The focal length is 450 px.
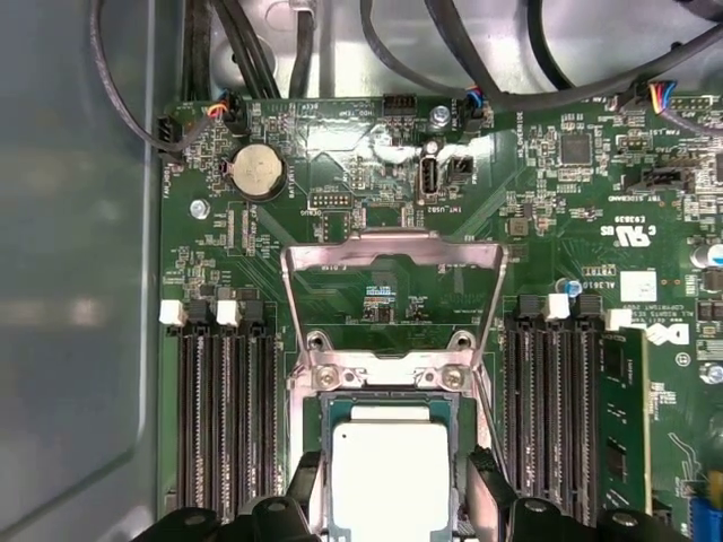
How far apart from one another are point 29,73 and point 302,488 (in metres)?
0.13

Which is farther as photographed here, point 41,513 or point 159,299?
point 159,299

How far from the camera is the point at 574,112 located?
17.2 centimetres

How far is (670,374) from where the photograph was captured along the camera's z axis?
166mm

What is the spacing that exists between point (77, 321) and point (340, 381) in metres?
0.09

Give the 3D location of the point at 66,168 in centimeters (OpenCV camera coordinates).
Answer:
(-8.5, -3.2, 12.9)

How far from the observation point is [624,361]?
0.477 ft

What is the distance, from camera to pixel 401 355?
0.543 feet

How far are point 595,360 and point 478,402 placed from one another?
4.5 cm

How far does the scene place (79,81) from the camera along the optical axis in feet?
0.44

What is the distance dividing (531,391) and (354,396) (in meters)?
0.07

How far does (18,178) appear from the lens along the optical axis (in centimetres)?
11.2

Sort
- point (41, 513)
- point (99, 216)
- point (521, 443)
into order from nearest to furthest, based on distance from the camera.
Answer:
point (41, 513), point (99, 216), point (521, 443)

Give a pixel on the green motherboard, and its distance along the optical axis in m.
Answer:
(542, 203), 0.171 m

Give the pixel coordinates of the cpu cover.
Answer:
(390, 252)

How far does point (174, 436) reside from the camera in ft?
0.56

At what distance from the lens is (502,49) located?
0.19 metres

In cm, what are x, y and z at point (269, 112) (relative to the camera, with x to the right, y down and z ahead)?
(-3.6, -6.6, 17.7)

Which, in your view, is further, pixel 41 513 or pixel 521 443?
pixel 521 443
